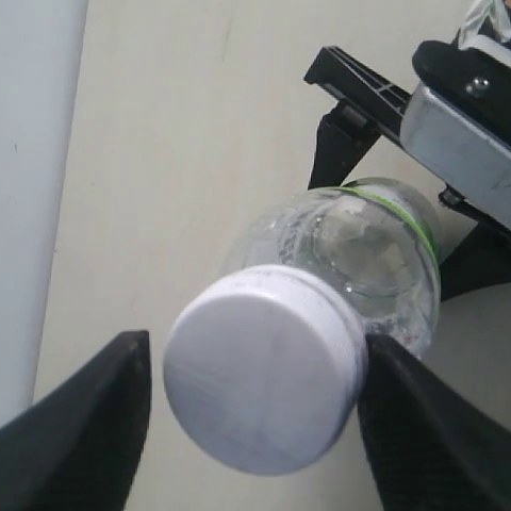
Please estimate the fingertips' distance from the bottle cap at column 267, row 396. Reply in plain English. About 0.7 inches.
